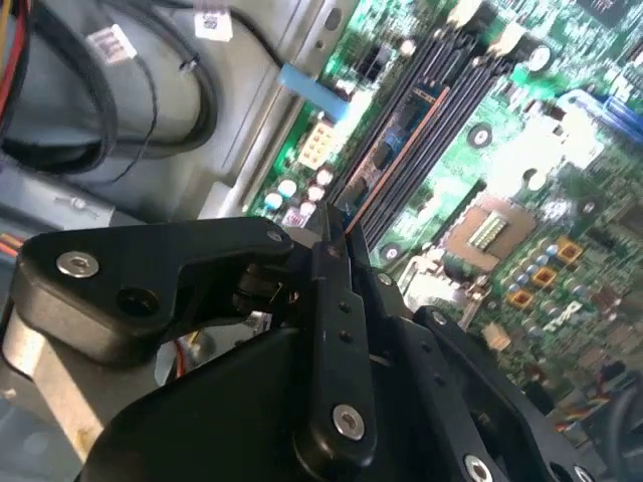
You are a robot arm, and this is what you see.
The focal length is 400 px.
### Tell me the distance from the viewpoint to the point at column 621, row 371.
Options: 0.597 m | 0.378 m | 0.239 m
0.239 m

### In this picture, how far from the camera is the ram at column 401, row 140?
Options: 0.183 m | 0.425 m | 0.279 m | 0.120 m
0.183 m

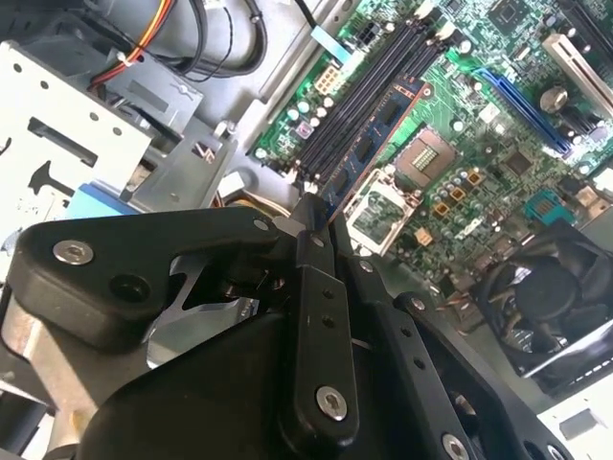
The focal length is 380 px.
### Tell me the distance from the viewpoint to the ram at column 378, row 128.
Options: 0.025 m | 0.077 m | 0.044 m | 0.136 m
0.136 m

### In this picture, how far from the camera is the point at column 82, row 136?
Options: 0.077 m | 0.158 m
0.158 m

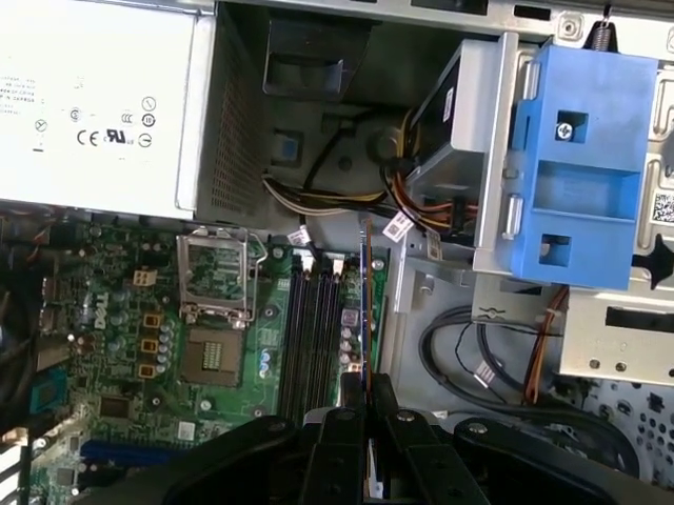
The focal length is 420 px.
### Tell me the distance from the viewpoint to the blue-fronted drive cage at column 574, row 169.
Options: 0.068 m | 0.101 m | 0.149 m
0.149 m

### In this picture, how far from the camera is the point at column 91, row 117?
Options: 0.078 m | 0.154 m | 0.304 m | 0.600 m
0.154 m

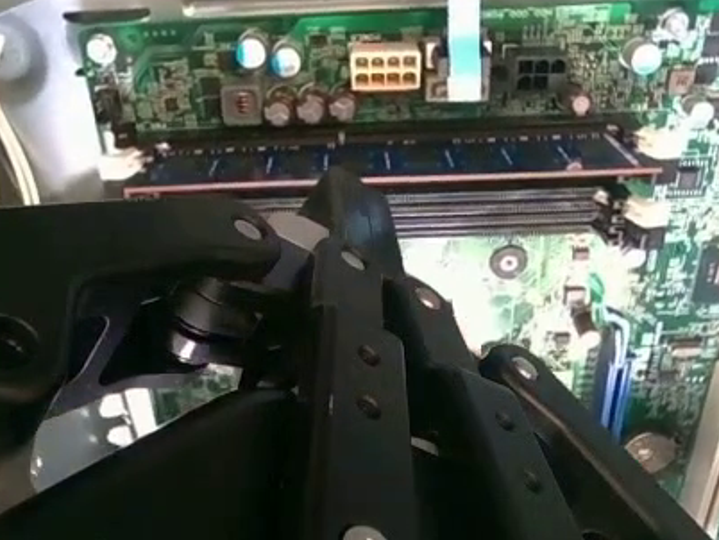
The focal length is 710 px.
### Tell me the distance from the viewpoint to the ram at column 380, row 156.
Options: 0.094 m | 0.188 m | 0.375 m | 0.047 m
0.188 m

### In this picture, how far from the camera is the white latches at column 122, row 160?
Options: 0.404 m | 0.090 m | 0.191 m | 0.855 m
0.191 m

